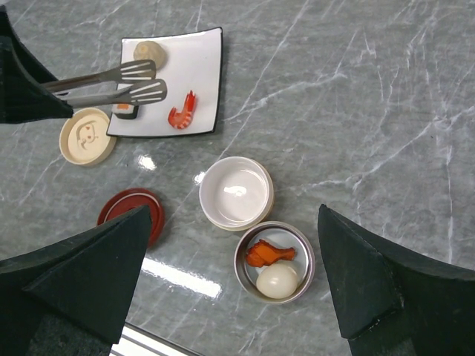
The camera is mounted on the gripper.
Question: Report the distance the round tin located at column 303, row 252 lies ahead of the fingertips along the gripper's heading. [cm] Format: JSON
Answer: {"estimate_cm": 11.5}

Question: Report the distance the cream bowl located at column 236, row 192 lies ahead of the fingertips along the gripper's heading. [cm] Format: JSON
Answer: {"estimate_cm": 20.8}

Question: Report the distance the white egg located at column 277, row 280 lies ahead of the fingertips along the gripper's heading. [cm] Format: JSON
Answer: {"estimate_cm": 6.9}

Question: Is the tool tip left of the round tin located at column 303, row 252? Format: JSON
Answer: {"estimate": true}

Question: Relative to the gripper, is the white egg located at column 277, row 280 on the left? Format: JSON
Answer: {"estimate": false}

